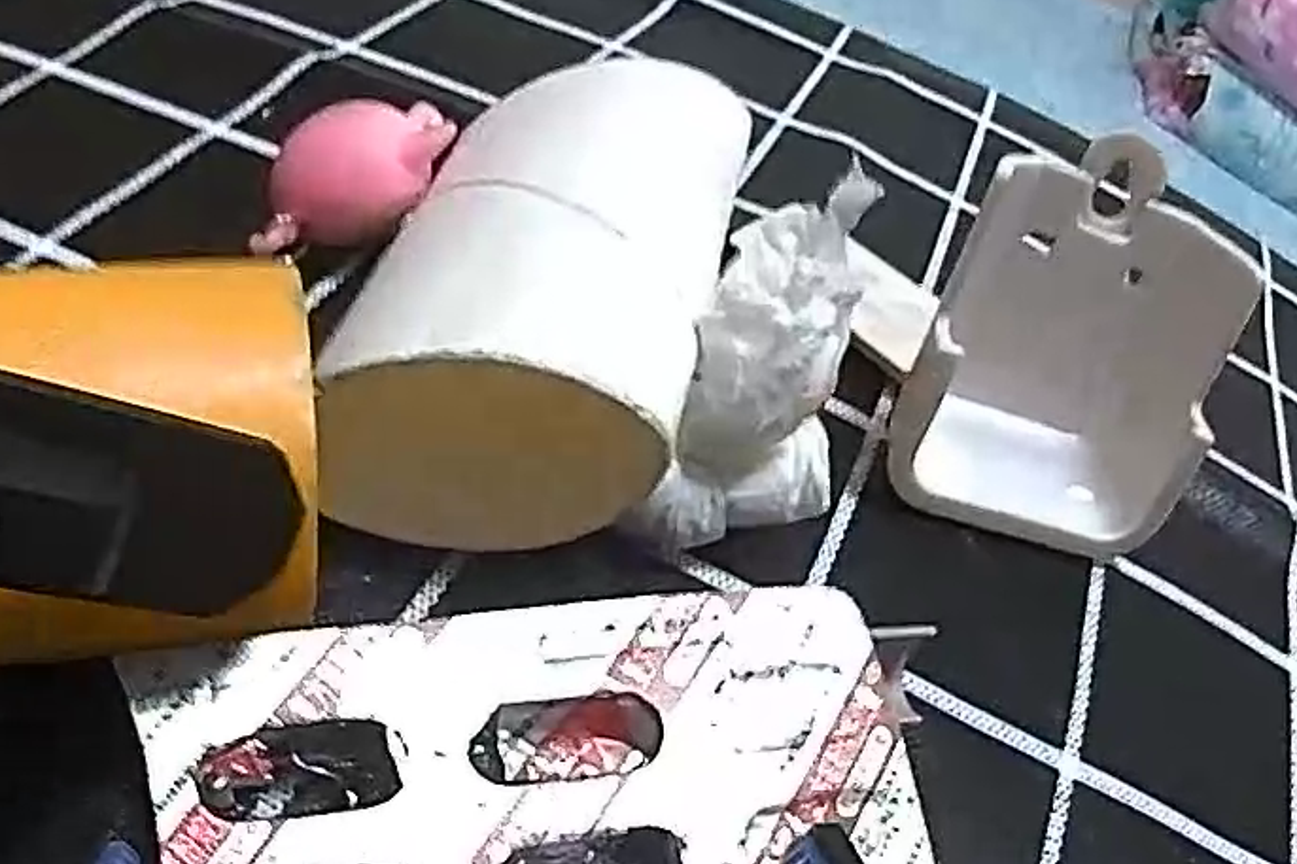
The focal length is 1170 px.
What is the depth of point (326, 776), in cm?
12.6
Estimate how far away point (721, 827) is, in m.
0.131
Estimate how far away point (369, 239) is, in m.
0.196
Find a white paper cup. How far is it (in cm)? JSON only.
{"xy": [500, 380], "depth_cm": 14.2}
